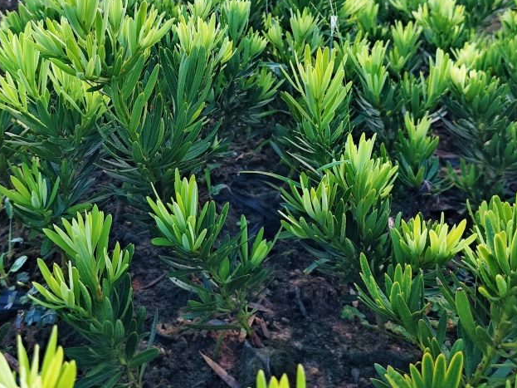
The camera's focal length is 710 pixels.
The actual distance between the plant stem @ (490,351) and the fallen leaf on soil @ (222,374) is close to 366 mm.
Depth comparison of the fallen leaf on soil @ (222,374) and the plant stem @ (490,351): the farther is the fallen leaf on soil.
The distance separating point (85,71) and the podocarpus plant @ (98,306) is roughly 268 mm.
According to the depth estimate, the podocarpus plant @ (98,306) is 810 mm from the camera.
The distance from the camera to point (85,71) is 822 mm.
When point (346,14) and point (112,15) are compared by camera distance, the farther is point (346,14).
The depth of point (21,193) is 940 mm.
